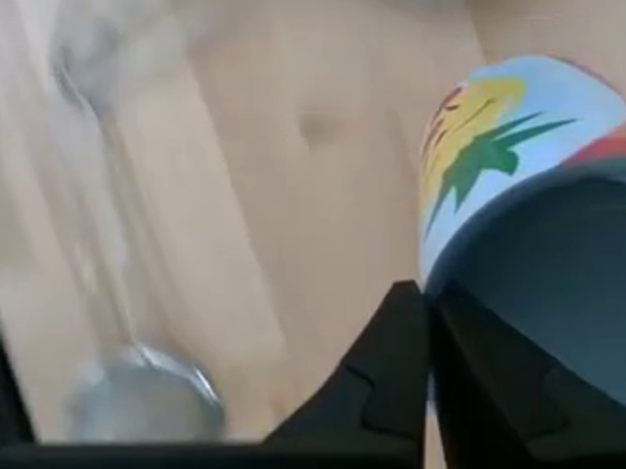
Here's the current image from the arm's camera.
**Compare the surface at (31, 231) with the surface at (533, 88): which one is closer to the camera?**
The surface at (533, 88)

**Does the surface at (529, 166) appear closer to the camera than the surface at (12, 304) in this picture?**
Yes

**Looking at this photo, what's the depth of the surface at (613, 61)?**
24 centimetres

